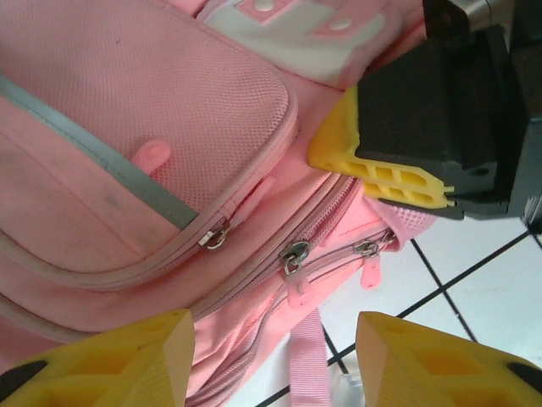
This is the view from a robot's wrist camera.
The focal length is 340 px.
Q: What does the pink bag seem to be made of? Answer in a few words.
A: Woven fabric with mesh
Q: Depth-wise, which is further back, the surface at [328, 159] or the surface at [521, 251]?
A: The surface at [521, 251] is further away.
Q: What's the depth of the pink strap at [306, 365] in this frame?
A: It's roughly 0.236 metres from the lens.
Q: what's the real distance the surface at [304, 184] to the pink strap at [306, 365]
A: Looks like 0.147 metres.
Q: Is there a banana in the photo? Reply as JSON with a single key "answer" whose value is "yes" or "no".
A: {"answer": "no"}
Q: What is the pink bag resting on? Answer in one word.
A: Floor
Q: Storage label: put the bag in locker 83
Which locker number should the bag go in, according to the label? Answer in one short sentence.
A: The bag should go in locker 83.
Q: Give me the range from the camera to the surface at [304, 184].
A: The depth is 0.157 metres.
